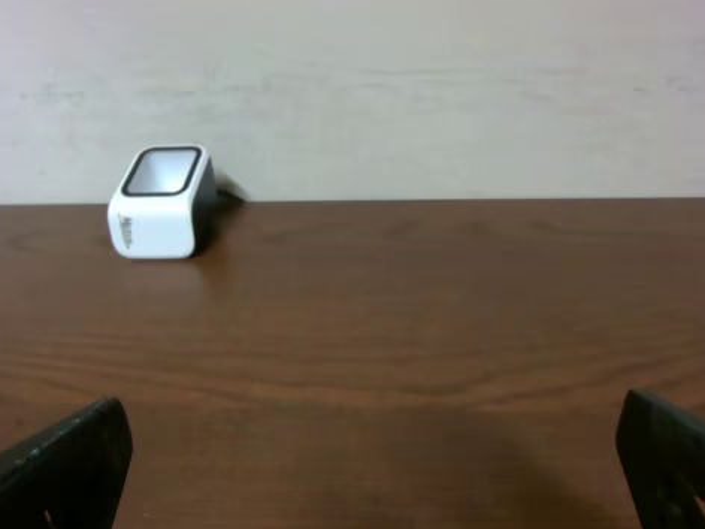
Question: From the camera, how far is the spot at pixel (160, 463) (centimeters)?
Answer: Around 29.5 centimeters.

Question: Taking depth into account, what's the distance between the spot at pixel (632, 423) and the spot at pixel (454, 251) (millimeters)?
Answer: Approximately 407 millimeters.

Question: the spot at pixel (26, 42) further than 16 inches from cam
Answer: Yep.

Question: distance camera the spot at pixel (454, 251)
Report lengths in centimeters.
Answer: About 49.1 centimeters from the camera.

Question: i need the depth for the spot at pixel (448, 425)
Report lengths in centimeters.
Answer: Roughly 30.6 centimeters from the viewpoint.

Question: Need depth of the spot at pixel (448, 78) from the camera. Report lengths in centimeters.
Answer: Its depth is about 52.8 centimeters.

